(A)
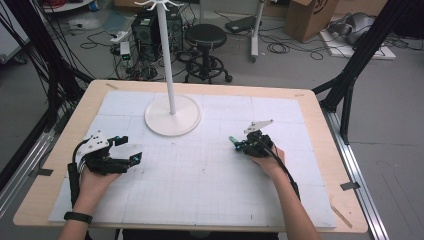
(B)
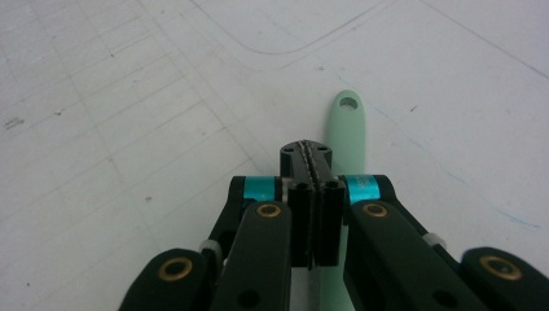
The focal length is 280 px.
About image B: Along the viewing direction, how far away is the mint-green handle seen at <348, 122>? It's roughly 11.8 cm from the lens.
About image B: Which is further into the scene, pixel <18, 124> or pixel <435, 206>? Farther: pixel <18, 124>
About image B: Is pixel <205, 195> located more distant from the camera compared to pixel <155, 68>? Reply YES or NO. NO
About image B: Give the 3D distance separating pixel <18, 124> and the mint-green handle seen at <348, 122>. approx 14.9 cm
